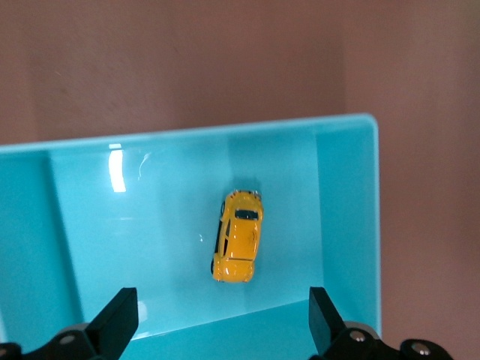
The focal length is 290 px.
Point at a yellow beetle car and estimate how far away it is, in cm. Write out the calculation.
Location: (232, 265)
Edge pixels: (230, 281), (246, 190)
Apparent size = √((246 − 230)² + (281 − 190)²) = 92 px
Real size ≈ 10.1 cm
Distance from the camera = focal length × real size / apparent size = 290 × 10.1 / 92 = 31.8 cm
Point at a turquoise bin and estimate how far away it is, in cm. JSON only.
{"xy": [103, 215], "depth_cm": 30.5}
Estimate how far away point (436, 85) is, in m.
0.382
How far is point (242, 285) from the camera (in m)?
0.353
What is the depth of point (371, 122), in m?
0.253
